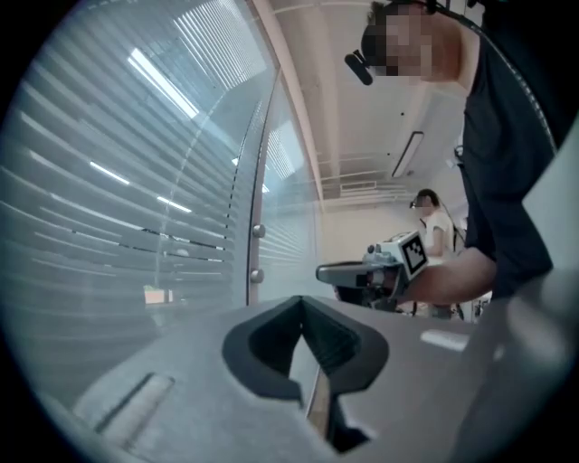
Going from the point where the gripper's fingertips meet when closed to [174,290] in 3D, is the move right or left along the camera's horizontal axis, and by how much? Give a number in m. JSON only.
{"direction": "left", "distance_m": 0.161}

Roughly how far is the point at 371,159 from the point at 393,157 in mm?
557

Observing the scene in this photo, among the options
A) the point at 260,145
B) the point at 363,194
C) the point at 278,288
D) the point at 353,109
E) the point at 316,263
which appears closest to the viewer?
the point at 260,145

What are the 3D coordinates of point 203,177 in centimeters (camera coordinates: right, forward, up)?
(-15.0, 19.7, 8.6)

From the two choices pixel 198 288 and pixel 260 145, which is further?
pixel 260 145

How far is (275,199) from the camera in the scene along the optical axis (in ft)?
1.59

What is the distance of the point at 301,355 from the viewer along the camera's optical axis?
506 mm

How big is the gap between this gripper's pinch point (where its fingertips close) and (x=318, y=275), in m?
0.09

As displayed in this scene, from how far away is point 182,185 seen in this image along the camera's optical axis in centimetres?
16.1

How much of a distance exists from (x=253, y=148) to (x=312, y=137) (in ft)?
9.07

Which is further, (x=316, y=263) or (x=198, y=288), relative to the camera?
(x=316, y=263)

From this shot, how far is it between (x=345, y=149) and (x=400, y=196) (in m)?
1.92

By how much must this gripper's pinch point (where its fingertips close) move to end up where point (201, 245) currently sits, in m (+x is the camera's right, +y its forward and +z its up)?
(-0.149, 0.078, 0.028)

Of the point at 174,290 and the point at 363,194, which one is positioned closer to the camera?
the point at 174,290

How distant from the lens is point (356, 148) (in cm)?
261.1

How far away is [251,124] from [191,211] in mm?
328

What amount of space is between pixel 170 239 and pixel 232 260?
4.81 inches

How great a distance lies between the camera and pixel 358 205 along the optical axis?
12.446ft

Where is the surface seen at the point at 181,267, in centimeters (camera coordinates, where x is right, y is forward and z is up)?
(-15.1, 15.2, -5.2)

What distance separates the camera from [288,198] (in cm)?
63.7

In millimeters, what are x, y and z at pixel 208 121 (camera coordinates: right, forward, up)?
(-161, 197, 207)

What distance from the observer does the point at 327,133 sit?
2.29 m

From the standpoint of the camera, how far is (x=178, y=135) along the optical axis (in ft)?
0.48

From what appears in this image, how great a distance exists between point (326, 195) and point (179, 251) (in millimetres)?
4086

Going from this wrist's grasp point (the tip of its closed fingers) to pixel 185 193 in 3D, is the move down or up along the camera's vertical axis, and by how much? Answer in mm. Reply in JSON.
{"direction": "up", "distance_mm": 107}

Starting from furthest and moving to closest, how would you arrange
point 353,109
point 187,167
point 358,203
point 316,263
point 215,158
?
point 358,203 → point 353,109 → point 316,263 → point 215,158 → point 187,167

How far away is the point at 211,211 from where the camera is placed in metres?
0.21
